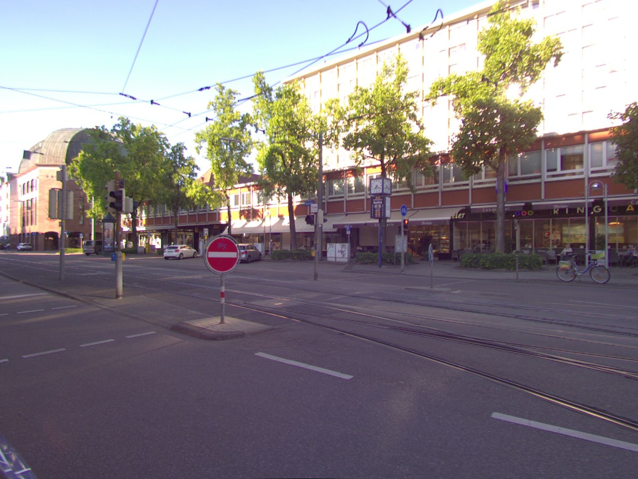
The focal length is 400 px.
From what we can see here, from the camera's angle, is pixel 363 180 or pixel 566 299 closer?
pixel 566 299

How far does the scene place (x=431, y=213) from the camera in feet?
98.1

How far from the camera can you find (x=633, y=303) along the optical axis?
10.6 m

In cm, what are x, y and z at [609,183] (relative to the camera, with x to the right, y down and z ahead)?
(1646, -312, 2311)

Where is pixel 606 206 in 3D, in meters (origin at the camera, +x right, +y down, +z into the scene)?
(14.63, -1.65, 20.77)

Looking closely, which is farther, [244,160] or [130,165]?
[130,165]

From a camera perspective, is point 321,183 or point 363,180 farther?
point 363,180

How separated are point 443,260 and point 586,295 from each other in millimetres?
19476

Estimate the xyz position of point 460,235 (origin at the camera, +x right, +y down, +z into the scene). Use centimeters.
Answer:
(1115, -29, 3185)

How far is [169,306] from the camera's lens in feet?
31.2

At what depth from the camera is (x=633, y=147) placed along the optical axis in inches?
766

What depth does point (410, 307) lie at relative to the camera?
9.29m

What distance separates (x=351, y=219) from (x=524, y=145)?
15173 millimetres

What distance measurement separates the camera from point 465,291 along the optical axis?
43.0ft

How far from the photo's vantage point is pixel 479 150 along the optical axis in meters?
23.7

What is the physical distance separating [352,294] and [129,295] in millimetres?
6520

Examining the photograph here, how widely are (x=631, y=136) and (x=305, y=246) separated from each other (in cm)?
2907

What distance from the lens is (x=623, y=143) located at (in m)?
19.5

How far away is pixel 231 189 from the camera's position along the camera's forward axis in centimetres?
4132

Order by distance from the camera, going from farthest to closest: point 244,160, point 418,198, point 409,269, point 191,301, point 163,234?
point 163,234 > point 244,160 > point 418,198 > point 409,269 > point 191,301

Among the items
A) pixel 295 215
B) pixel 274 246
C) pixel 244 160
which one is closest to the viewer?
pixel 295 215

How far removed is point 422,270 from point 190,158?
34.4m

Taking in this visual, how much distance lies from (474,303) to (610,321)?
9.57 feet
